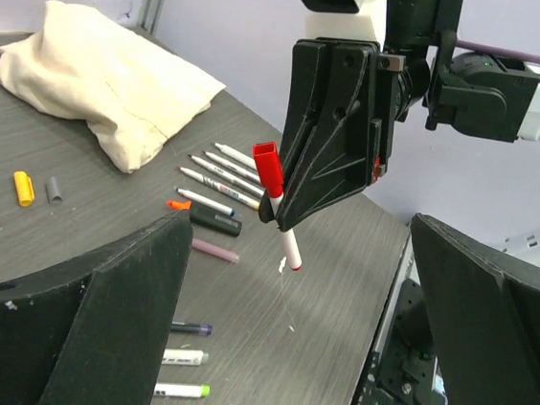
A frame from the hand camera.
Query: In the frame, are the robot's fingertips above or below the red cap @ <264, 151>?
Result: below
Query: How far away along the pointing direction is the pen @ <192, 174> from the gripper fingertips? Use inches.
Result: 10.3
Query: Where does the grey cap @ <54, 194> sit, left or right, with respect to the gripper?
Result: left
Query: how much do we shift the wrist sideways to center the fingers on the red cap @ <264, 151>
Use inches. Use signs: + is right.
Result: -0.9
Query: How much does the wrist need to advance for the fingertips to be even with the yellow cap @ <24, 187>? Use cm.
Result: 15.9
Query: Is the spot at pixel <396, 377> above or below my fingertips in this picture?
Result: below
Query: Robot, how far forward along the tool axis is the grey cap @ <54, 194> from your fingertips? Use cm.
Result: 16.0
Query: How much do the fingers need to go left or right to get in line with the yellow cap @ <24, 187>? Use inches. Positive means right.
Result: -11.8
